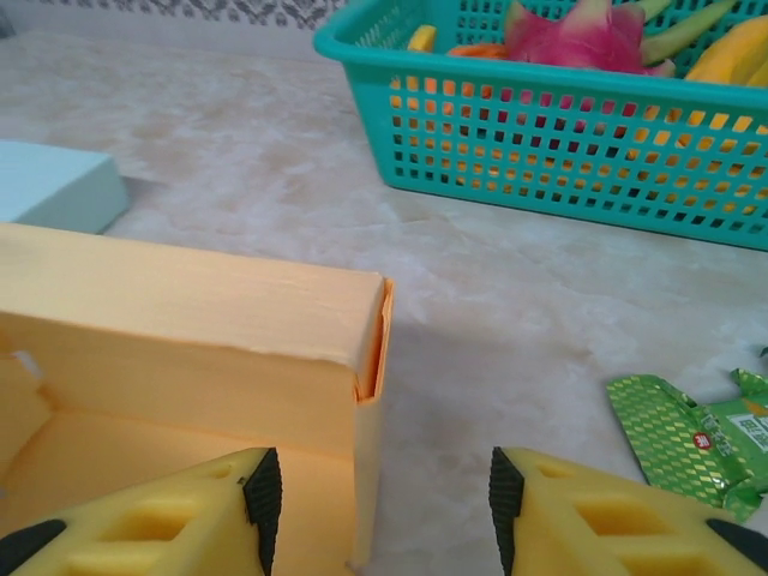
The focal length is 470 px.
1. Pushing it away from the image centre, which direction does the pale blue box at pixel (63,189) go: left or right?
left
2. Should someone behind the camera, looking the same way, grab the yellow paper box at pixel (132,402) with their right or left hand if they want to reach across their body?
right
